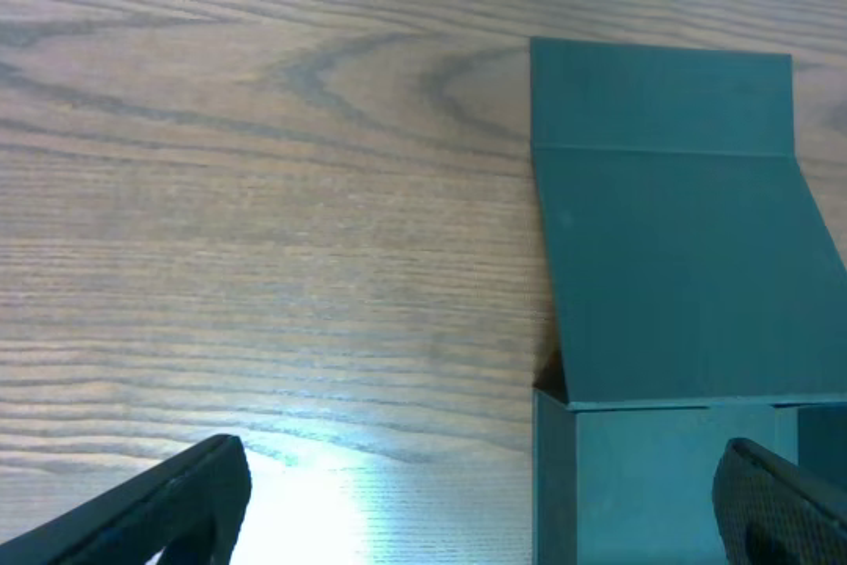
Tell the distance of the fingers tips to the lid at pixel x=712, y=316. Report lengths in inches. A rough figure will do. About 10 inches
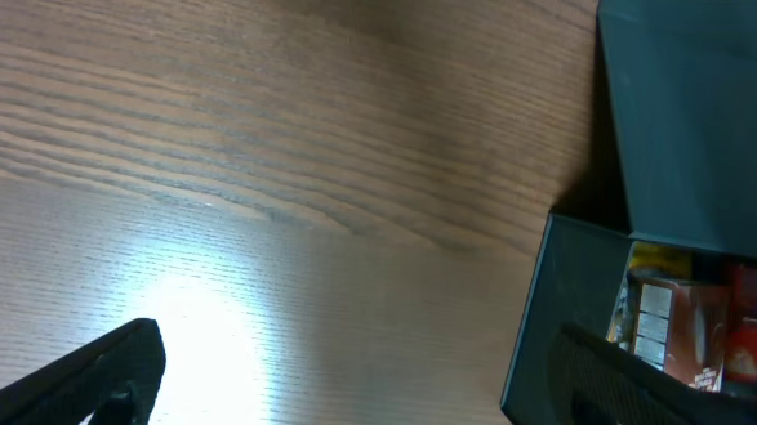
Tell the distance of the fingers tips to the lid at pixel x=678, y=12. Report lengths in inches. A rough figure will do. About 16 inches
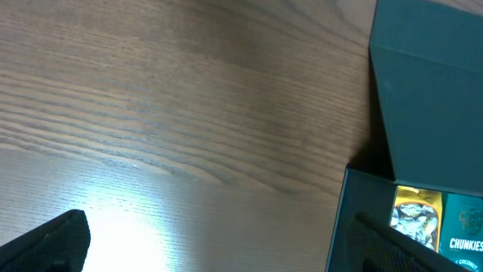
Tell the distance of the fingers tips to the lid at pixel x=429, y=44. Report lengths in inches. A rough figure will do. About 17 inches
